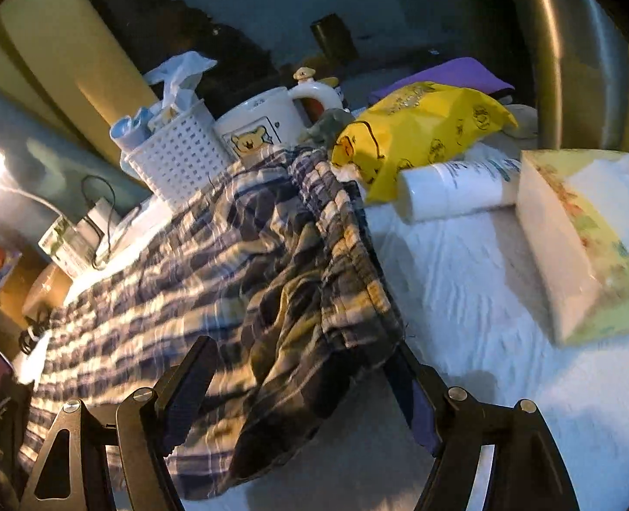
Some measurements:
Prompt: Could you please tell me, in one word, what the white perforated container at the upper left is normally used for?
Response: Storage

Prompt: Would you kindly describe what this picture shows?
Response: A black two-jawed gripper reaches toward a crumpled plaid garment on a white surface, with a bear-decorated white container, a yellow plastic packet, a white cylindrical bottle and a white perforated basket around it.

Prompt: Say which is more distant from the camera: the pants @ (x=224, y=269) or the spot at (x=238, y=320).
Response: pants @ (x=224, y=269)

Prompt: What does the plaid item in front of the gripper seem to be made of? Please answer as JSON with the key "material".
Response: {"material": "fabric"}

